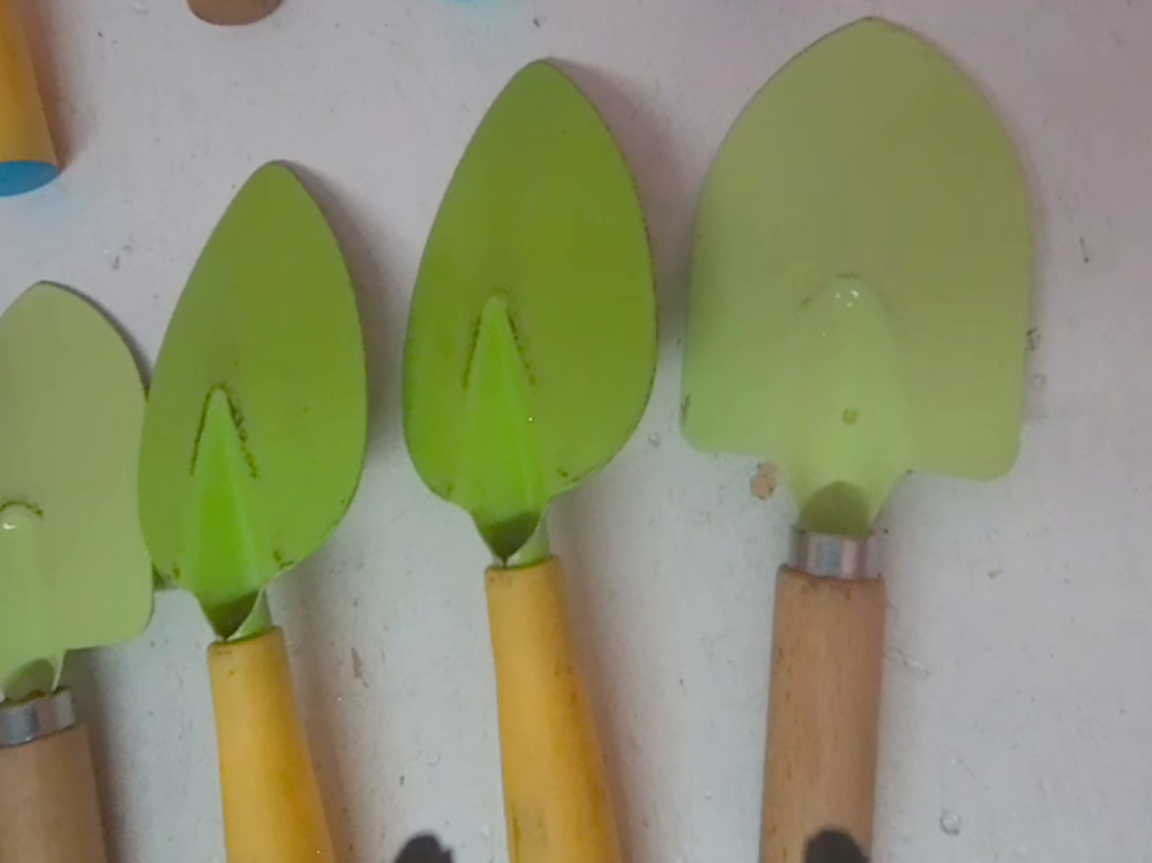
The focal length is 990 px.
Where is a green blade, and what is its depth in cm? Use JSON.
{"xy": [536, 290], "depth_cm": 22.0}
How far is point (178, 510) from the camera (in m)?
0.24
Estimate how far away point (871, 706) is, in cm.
20.4
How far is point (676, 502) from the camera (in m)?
0.23
